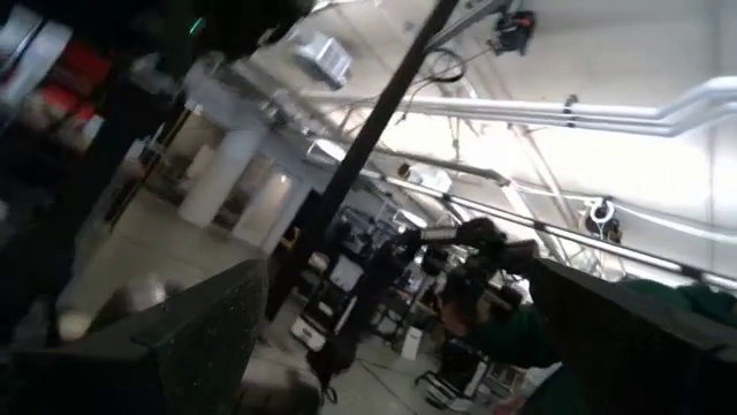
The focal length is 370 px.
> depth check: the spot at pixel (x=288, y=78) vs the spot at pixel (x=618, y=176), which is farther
The farther one is the spot at pixel (x=288, y=78).
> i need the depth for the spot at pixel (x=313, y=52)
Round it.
Somewhere near 3.8 metres.
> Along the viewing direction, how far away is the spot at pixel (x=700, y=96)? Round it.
It's 2.0 metres away.
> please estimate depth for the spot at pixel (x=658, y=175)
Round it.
The camera is 3.3 metres from the spot at pixel (x=658, y=175).
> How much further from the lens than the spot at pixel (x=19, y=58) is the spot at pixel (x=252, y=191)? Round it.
Just about 3.0 metres.
